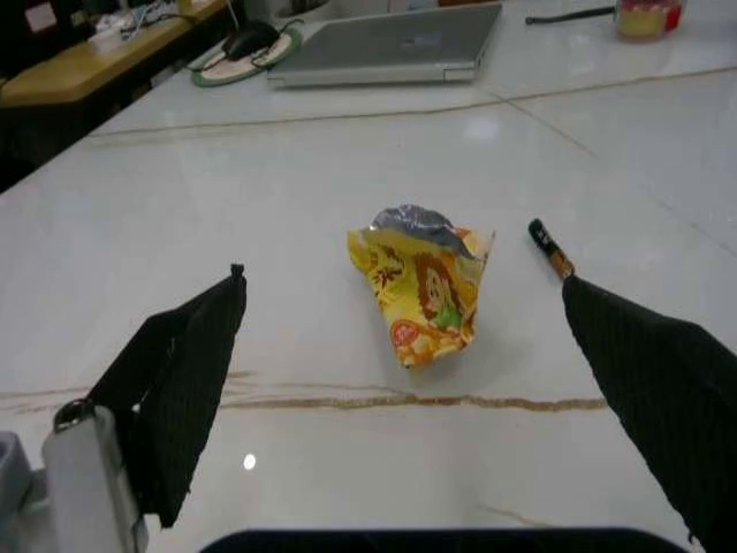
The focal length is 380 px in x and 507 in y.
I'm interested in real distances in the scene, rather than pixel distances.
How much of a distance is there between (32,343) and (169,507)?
0.33m

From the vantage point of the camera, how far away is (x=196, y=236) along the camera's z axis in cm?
34.9

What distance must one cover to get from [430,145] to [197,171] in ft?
0.89

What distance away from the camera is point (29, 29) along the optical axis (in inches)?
48.97

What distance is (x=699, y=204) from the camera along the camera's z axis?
0.24 metres

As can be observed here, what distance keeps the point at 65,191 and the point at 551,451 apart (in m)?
0.59

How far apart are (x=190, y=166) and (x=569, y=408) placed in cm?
43.6

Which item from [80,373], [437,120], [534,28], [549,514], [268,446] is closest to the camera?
[549,514]

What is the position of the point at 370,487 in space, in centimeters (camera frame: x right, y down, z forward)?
(0.2, 7.6, 18.0)

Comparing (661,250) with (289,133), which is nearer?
(661,250)

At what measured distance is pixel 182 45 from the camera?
4.151 feet

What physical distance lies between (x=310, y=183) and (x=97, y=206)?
0.893 ft

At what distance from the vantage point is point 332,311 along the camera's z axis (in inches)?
10.03

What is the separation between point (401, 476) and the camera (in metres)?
0.18

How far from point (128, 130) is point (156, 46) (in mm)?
765

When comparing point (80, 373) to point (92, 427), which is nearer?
point (92, 427)

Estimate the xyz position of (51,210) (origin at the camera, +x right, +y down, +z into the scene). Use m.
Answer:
(-0.390, -0.062, 0.457)

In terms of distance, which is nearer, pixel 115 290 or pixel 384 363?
pixel 384 363

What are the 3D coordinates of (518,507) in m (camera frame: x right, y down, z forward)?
(0.067, 0.075, 0.161)

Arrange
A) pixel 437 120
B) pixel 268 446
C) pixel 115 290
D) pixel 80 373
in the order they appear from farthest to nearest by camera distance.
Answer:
pixel 437 120 > pixel 115 290 > pixel 80 373 > pixel 268 446

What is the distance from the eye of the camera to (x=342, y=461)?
0.625ft

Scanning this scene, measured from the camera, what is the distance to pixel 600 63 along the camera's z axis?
39.1 centimetres

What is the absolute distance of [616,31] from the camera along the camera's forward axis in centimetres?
42.3
